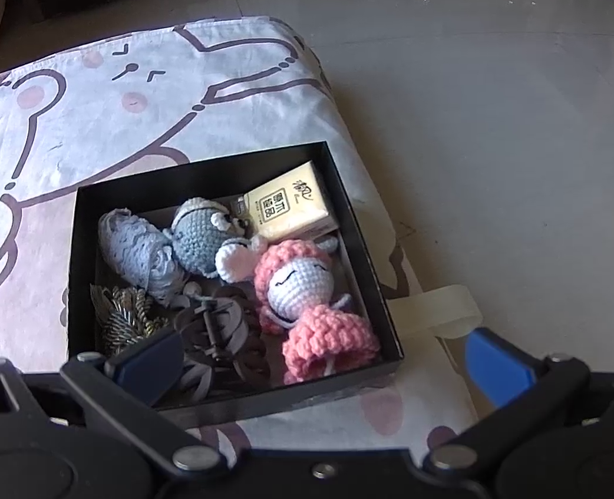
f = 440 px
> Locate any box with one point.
356,254
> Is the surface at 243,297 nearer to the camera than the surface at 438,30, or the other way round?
surface at 243,297
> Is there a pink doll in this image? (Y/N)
Y
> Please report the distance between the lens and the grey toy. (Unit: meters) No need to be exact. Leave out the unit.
0.30
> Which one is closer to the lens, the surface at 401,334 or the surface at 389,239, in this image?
surface at 401,334
